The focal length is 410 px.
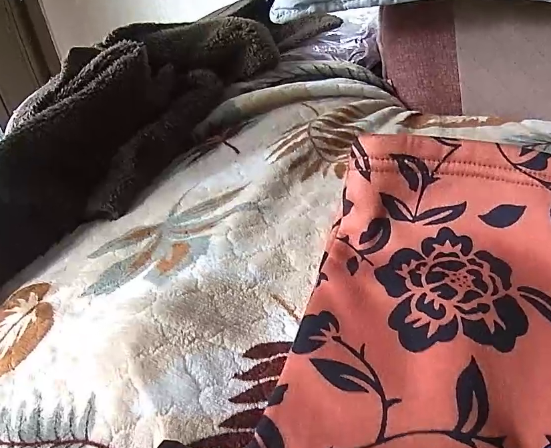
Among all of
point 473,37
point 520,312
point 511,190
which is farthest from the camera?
point 473,37

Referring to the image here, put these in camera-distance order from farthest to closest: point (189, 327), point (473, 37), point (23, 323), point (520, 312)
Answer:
point (473, 37) > point (23, 323) > point (189, 327) > point (520, 312)

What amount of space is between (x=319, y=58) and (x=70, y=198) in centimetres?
36.3

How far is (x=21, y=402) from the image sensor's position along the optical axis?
0.235m

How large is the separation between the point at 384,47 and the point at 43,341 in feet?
1.681

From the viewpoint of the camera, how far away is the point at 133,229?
1.215ft

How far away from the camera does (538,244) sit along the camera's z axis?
176mm

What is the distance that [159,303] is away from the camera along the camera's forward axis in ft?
0.771

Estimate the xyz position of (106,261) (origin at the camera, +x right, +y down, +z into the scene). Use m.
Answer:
(-0.149, 0.025, 0.339)

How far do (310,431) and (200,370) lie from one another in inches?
3.23

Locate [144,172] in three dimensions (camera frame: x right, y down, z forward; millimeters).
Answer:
(-145, -62, 437)

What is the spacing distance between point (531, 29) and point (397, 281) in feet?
1.306

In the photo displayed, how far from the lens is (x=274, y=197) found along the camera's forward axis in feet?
1.103

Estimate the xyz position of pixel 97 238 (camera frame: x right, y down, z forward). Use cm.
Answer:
(-18.2, 0.5, 39.0)

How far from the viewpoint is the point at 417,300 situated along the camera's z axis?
17.8 cm

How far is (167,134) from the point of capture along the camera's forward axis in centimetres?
45.8

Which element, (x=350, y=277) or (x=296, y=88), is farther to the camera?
(x=296, y=88)

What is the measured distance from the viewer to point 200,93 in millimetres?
501

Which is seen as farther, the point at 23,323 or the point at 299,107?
the point at 299,107

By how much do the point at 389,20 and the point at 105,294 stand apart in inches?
18.26

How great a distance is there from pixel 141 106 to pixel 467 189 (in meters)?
0.384

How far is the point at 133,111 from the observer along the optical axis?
1.470 ft

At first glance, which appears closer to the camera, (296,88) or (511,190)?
(511,190)
